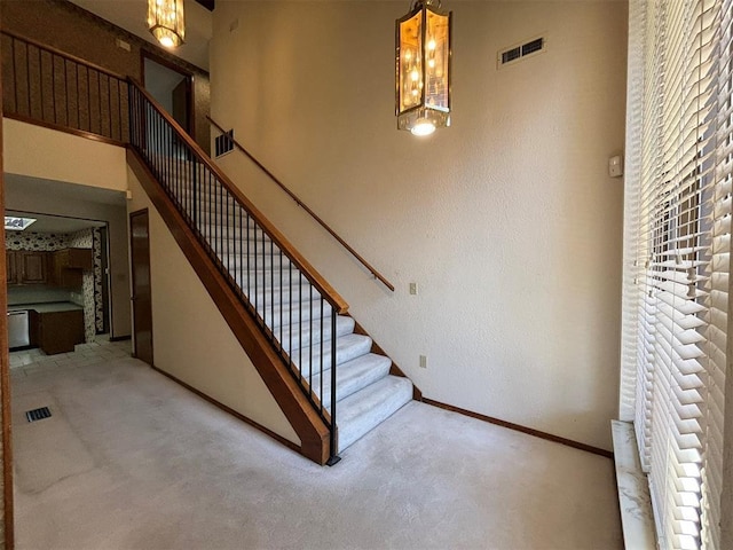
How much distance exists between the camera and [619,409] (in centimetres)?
212

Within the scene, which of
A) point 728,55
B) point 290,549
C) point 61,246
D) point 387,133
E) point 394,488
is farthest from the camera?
point 61,246

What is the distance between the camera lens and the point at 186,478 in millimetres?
1963

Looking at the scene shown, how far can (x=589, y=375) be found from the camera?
2.25 m

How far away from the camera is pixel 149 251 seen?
12.4 feet

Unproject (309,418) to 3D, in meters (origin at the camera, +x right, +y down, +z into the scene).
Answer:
(-0.38, 0.97, 2.18)

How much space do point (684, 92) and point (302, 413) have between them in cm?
241

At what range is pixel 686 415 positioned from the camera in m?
0.89

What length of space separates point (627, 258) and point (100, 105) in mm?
6305

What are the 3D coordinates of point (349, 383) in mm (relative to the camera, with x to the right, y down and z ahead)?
(-136, 888, 2643)

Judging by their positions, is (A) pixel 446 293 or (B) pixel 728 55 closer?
(B) pixel 728 55

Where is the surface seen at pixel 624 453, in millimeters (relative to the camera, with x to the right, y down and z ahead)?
(1435, 989, 1789)

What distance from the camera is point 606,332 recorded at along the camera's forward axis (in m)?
2.17

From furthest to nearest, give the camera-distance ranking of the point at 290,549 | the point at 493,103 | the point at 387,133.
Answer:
1. the point at 387,133
2. the point at 493,103
3. the point at 290,549

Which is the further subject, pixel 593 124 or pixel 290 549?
pixel 593 124

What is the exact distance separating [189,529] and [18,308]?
6.25m

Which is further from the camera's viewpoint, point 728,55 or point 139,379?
point 139,379

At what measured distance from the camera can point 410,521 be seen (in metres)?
1.69

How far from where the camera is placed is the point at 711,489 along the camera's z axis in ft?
2.18

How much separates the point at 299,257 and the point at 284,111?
2.72 metres

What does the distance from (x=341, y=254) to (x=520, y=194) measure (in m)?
1.86

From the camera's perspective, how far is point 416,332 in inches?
120

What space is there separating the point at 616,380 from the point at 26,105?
286 inches
